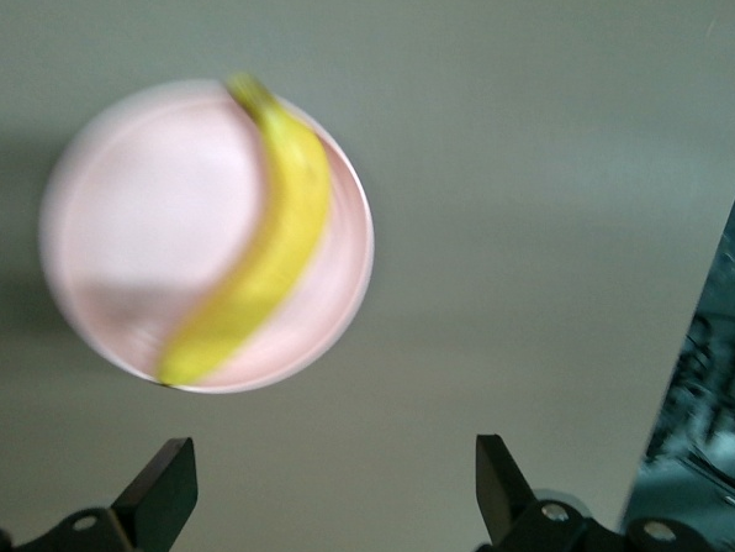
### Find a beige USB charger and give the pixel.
I can't answer that: there isn't a beige USB charger in the photo.

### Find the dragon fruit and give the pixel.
I can't tell, because I don't see any dragon fruit.

